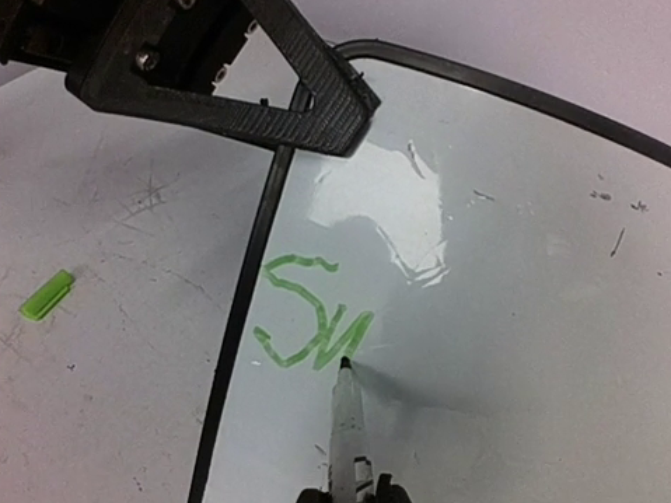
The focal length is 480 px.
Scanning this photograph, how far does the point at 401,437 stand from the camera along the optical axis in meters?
0.139

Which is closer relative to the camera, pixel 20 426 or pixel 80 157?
pixel 20 426

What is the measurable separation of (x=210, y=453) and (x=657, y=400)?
14.7 centimetres

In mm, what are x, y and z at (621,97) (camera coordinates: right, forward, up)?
(323, 465, 179)

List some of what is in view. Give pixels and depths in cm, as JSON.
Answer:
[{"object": "marker", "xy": [346, 422], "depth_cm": 11.4}]

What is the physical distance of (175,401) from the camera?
248mm

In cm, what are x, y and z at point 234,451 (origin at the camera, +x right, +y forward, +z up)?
(-3.5, 15.3, -6.8)

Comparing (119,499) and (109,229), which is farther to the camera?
(109,229)

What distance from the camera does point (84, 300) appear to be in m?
0.287

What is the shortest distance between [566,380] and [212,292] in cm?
23.3

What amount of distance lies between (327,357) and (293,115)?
0.070m

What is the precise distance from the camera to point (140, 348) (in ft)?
0.883

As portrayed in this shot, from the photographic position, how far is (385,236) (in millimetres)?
133

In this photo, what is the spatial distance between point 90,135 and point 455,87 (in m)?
0.406

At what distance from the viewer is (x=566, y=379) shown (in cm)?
12.3

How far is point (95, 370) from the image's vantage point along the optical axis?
254mm

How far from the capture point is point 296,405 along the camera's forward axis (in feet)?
0.476

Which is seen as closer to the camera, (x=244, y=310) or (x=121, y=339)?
(x=244, y=310)
